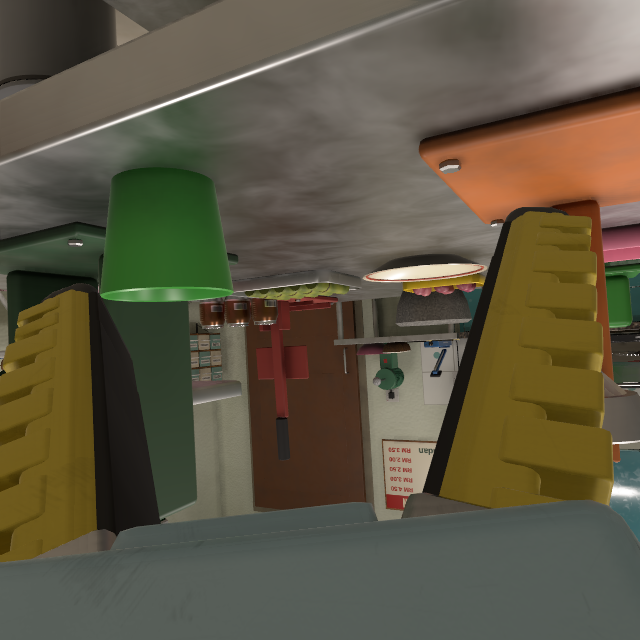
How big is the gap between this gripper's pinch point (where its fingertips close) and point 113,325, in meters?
0.05

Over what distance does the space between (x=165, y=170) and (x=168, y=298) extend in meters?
0.10

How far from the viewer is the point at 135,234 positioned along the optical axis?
283 mm

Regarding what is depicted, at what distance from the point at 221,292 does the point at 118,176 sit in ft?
0.31

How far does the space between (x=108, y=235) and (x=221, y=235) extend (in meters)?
0.07

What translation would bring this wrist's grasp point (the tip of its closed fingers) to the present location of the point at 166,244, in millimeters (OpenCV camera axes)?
(-81, -35, 142)

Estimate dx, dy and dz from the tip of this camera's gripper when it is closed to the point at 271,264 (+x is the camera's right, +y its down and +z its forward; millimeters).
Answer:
(-59, -66, 525)

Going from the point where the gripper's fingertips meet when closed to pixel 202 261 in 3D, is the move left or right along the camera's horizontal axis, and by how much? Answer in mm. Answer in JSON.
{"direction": "left", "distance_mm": 63}

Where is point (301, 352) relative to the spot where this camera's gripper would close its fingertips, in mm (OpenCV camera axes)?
(-35, 78, 959)

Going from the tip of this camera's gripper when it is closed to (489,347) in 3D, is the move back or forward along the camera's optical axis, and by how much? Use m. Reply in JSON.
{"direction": "back", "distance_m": 0.055}

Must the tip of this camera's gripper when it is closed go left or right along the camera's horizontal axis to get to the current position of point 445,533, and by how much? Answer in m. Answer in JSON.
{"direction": "right", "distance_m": 0.017}

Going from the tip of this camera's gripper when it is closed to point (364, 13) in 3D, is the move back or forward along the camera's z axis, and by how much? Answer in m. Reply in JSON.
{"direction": "forward", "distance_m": 0.031}

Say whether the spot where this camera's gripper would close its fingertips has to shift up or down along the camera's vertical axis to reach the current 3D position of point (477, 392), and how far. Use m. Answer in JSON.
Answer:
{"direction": "down", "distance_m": 0.019}

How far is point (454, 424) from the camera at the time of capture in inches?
2.95

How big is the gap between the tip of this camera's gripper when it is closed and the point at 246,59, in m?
0.11

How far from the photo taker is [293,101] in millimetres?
220

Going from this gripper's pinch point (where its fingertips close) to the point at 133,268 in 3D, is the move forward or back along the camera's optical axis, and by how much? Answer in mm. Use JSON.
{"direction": "forward", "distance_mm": 140}

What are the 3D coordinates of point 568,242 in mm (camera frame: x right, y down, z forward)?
(52, -16, 106)

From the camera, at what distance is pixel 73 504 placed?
74mm

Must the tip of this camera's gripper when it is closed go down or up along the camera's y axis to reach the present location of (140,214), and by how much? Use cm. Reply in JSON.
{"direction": "up", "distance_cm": 5.2}
